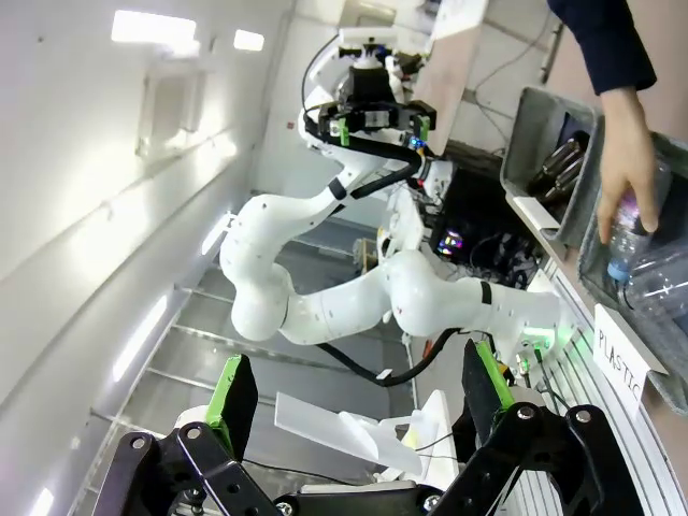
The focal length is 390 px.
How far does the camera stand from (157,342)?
3.002 m

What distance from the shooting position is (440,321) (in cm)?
74.9

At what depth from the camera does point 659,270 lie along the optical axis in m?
0.387

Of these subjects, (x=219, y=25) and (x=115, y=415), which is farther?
(x=219, y=25)

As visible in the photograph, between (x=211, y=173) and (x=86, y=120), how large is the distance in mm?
2039

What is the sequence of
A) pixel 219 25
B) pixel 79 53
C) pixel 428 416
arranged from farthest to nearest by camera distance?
pixel 219 25, pixel 79 53, pixel 428 416

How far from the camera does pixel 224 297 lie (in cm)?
386.7

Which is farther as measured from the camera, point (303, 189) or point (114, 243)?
point (303, 189)

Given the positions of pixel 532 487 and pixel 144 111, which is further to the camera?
pixel 144 111

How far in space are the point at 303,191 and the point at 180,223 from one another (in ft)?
8.448

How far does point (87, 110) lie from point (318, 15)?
4143mm

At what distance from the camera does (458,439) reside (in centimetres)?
97.9

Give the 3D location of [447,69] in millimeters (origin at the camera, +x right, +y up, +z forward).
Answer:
(505, 952, 1693)

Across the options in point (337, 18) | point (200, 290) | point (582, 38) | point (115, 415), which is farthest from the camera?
point (337, 18)

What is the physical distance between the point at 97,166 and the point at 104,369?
143.7cm

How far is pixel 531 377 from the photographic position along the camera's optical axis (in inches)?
31.05

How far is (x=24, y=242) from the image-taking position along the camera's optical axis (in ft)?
4.825

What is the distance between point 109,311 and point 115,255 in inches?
15.85

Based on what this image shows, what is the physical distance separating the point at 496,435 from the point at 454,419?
1099 millimetres

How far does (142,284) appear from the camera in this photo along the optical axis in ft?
9.389

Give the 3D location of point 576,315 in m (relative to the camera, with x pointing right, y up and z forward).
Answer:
(0.495, -0.107, 0.727)

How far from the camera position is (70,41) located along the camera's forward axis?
1.380 m

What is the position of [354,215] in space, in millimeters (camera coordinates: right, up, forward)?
(152, 725, 5661)
